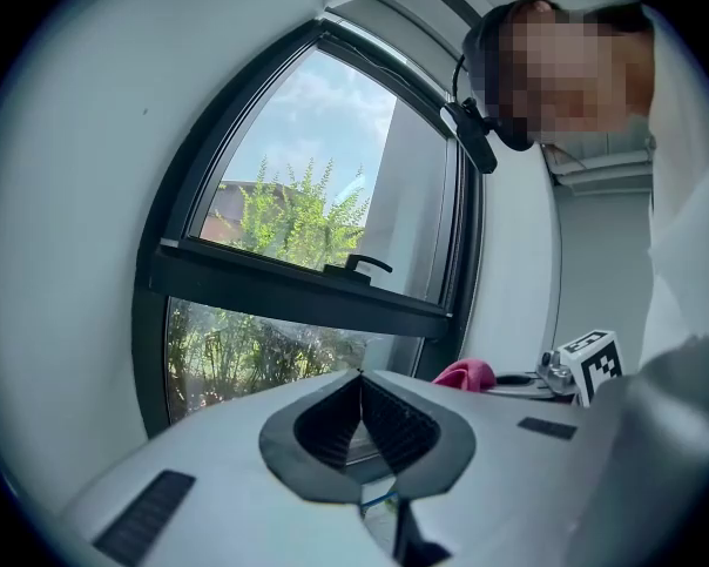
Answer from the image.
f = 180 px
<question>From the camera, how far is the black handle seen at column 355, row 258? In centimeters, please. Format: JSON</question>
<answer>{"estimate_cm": 39.6}</answer>
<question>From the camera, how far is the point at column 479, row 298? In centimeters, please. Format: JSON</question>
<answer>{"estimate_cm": 48.0}</answer>
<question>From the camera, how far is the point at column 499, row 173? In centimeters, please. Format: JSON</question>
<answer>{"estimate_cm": 46.1}</answer>
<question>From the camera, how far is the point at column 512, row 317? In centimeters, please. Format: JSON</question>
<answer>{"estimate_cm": 38.0}</answer>
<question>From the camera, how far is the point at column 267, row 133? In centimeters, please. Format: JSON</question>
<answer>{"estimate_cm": 32.8}</answer>
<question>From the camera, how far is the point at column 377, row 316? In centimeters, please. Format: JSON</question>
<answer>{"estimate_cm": 39.6}</answer>
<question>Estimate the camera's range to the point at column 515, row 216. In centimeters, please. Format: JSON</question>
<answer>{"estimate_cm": 40.8}</answer>
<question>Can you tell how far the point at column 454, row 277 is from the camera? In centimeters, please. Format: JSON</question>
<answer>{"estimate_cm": 51.0}</answer>
